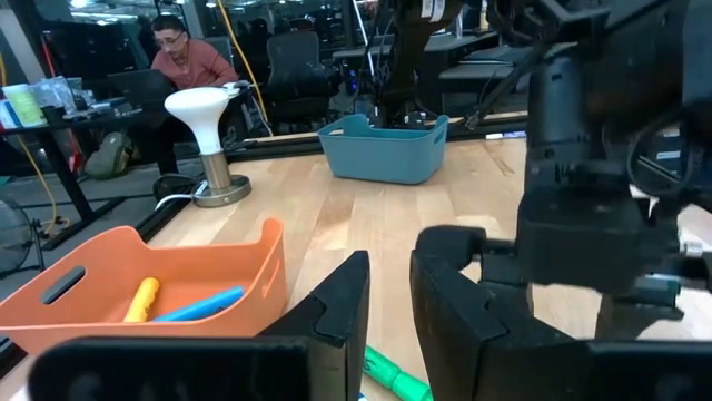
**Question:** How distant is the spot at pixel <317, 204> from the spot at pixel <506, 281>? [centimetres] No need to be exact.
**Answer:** 37 cm

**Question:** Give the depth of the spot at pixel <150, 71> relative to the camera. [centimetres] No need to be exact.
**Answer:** 227 cm

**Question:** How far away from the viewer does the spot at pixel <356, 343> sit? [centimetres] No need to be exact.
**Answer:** 7 cm

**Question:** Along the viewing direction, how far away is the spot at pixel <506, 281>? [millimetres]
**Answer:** 228 mm

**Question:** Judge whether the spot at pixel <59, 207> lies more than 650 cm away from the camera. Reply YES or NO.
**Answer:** NO

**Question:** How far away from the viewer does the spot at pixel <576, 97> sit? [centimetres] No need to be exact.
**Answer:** 21 cm

